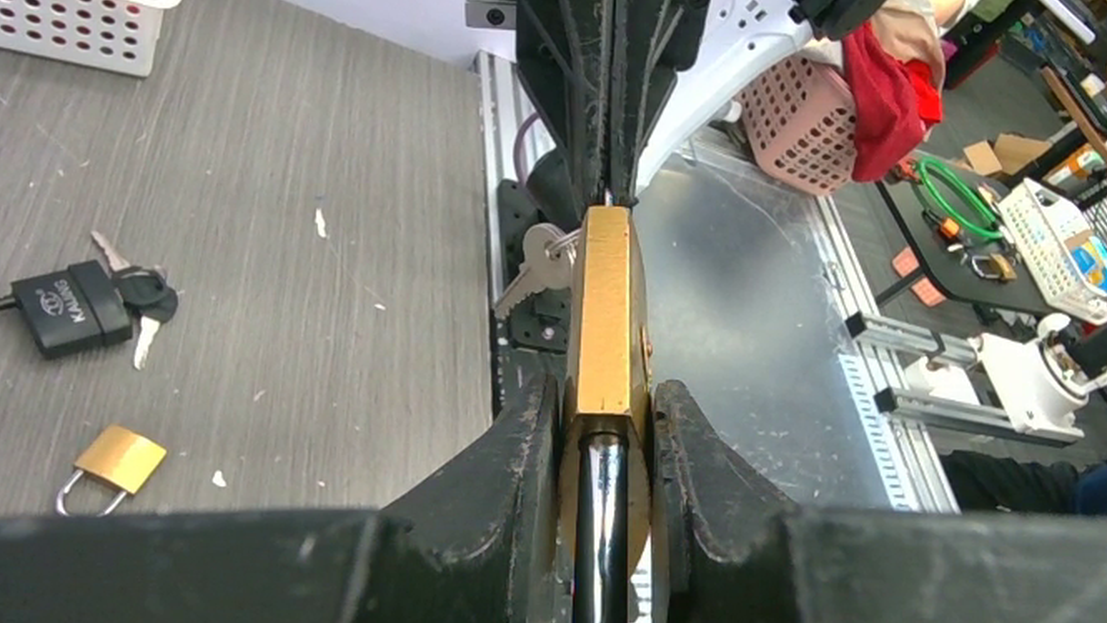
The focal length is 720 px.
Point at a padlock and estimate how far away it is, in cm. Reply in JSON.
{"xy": [122, 460], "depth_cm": 42.2}
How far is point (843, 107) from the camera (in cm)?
92.5
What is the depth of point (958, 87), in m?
4.26
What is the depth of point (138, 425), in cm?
44.9
